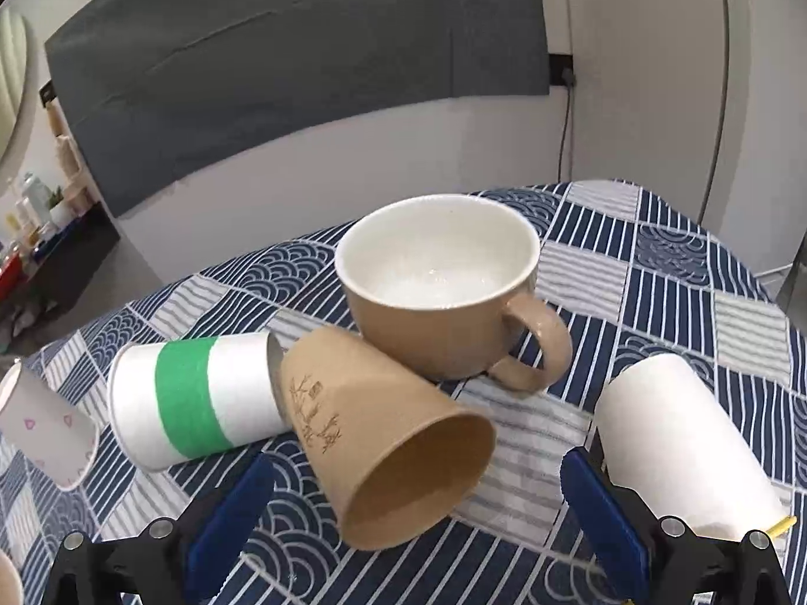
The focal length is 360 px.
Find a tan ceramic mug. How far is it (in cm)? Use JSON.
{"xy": [436, 272], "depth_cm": 20.7}
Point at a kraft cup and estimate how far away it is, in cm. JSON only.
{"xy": [393, 431], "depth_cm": 10.6}
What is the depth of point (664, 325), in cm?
19.8
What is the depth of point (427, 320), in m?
0.14
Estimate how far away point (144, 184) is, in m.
0.64
